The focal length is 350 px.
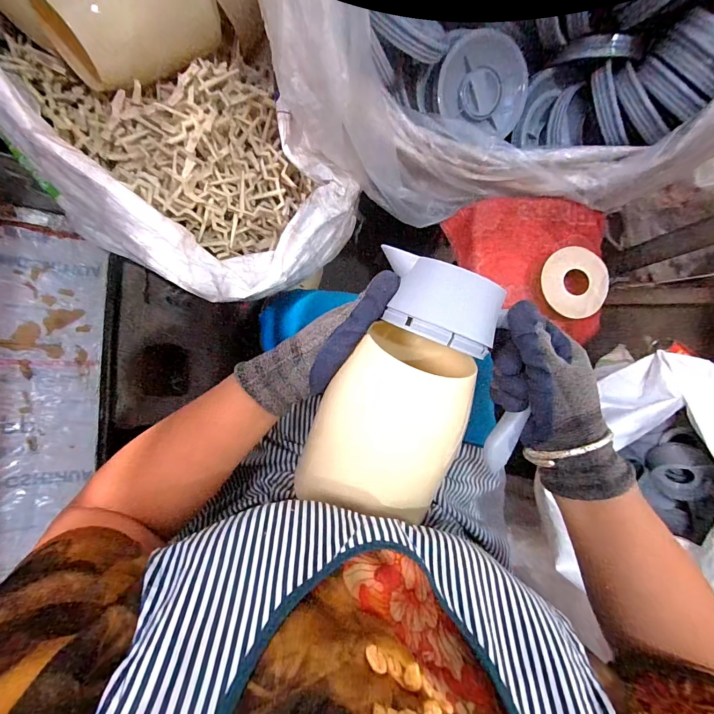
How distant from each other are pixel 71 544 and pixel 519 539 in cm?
63.7

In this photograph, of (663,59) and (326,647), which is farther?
(663,59)

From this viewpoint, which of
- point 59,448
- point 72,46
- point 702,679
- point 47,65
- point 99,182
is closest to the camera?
point 702,679

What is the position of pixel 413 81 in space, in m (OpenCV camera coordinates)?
(0.082, -0.400, 0.512)

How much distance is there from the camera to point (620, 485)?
267mm

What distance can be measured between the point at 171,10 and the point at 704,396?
87.4 centimetres

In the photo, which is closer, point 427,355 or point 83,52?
point 427,355

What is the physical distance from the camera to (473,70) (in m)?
0.50

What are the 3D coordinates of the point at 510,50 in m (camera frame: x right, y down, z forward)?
(0.213, -0.426, 0.490)

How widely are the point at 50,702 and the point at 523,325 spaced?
13.52 inches

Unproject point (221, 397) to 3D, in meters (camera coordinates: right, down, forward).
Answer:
(-0.118, 0.036, 0.309)

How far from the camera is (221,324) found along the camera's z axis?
0.77 meters

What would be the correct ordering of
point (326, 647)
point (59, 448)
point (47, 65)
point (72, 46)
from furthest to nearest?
point (59, 448), point (47, 65), point (72, 46), point (326, 647)

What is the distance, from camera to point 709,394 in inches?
18.92

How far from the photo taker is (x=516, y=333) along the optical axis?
0.29m

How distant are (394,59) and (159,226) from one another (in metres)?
0.39

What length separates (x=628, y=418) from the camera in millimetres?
499

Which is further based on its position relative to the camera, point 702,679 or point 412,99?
point 412,99

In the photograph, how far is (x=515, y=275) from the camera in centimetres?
52.2

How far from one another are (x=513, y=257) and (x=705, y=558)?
0.51 meters

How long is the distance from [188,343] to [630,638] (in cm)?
76.1

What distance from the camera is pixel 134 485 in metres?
0.29

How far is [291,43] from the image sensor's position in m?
0.38
